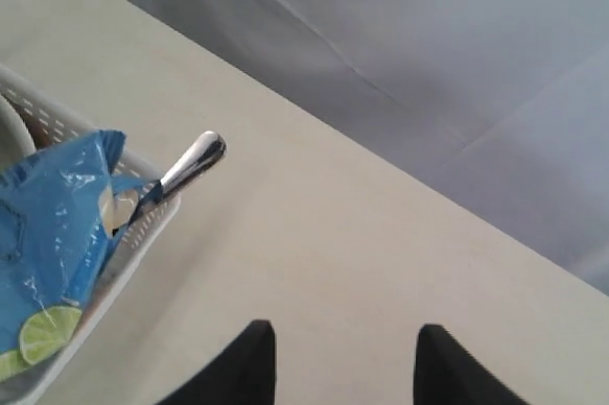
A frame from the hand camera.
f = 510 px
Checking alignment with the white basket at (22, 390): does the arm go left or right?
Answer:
left
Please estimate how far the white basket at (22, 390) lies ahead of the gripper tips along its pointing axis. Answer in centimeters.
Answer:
8.5 centimeters
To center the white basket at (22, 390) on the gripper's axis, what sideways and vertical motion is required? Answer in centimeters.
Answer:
left by 13.3 centimeters and down by 6.9 centimeters
